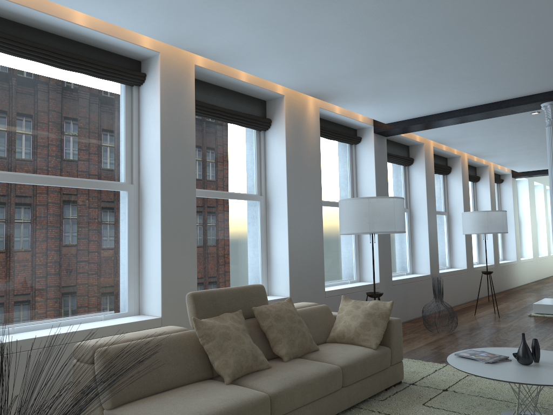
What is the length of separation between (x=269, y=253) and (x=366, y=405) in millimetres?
2305

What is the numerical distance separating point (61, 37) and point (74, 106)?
547 mm

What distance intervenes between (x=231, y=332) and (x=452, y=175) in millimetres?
7995

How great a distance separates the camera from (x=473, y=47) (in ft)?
14.1

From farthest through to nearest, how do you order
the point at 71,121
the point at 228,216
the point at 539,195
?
1. the point at 539,195
2. the point at 228,216
3. the point at 71,121

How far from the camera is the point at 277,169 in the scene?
5.61 metres

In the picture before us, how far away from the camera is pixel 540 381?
2.91 meters

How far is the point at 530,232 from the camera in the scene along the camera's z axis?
14.1 m

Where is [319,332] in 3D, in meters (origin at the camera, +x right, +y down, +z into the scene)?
(0.38, 1.10, 4.23)

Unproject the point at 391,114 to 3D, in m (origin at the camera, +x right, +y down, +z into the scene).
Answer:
(1.57, -1.27, 6.55)

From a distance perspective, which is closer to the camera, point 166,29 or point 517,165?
point 166,29

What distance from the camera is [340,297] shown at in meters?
6.19

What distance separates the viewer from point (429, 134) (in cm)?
781

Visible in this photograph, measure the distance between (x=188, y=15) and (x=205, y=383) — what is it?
2.63 m

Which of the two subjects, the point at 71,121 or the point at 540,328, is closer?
the point at 71,121

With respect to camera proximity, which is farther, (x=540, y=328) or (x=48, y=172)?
(x=540, y=328)

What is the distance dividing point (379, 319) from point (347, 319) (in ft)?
0.93

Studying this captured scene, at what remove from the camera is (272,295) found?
557cm

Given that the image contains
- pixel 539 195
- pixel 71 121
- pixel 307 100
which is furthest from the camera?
pixel 539 195

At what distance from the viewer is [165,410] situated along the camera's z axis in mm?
2598

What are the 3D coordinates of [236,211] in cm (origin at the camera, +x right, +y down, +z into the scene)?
(-45, 5, 533)

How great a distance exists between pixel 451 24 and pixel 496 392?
301cm

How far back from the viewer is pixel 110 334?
3725mm
